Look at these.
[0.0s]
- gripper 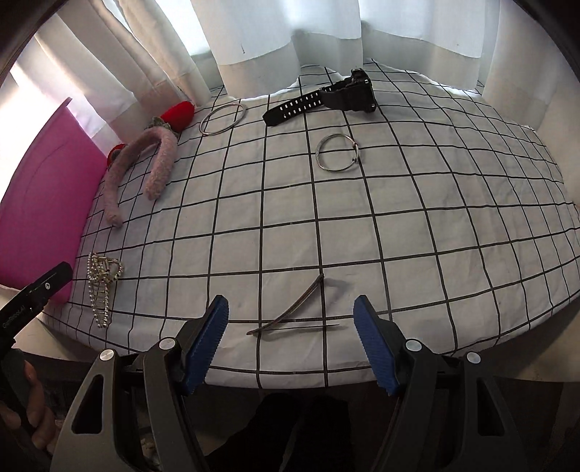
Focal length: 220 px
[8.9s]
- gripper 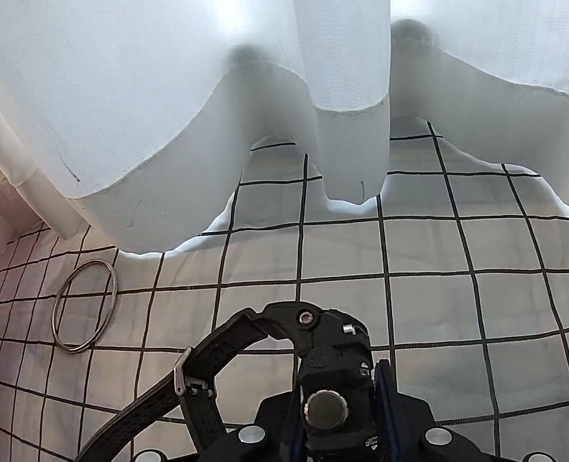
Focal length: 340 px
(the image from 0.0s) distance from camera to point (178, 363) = 67 mm
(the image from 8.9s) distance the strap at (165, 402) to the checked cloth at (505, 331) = 165 mm
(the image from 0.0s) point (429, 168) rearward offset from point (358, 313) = 73 mm
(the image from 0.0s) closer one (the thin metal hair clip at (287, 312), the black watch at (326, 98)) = the thin metal hair clip
